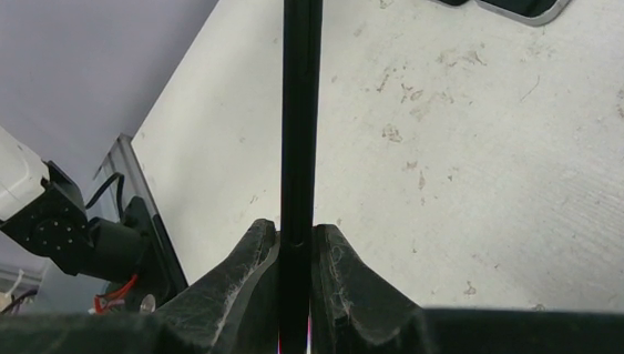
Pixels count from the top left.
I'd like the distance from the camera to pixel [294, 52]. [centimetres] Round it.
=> roughly 10 cm
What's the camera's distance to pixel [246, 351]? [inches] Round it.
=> roughly 3 in
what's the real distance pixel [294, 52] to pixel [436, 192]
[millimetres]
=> roughly 218 mm
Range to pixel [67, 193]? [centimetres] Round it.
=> roughly 47 cm
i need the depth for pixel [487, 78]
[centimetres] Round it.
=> roughly 31 cm
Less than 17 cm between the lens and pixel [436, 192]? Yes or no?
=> no
